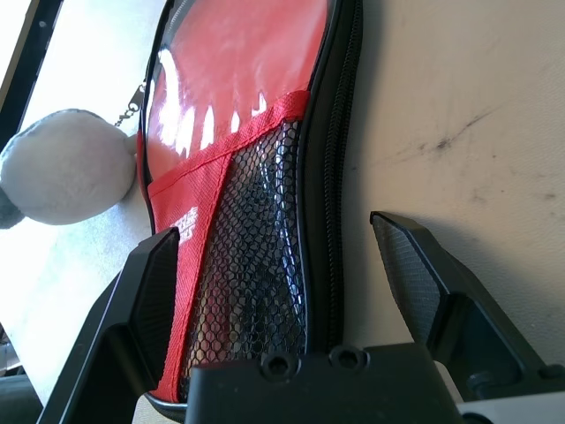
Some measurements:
Question: Roughly how far is pixel <68, 383> from pixel <365, 186> in the actual scene?
A. 0.17 m
B. 0.08 m
C. 0.12 m
Answer: C

Question: I'm wondering how far the black zipper near <331, 177> is from pixel <324, 240>. No need to be exact.
Answer: 0.03 m.

Question: Looking at this photo, is the black zipper near <331, 177> or pixel <455, 320> farther from where the picture was taken?
A. the black zipper near <331, 177>
B. pixel <455, 320>
Answer: A

Question: pixel <324, 240> or pixel <486, 196> nearer to camera
A. pixel <486, 196>
B. pixel <324, 240>
Answer: A

Question: Would you say pixel <336, 23> sits under 0.06 m away from the camera?
A. No
B. Yes
Answer: A

Question: How far does pixel <309, 135> lie from the point of view of this shot?
A. 0.14 m
B. 0.25 m
Answer: A

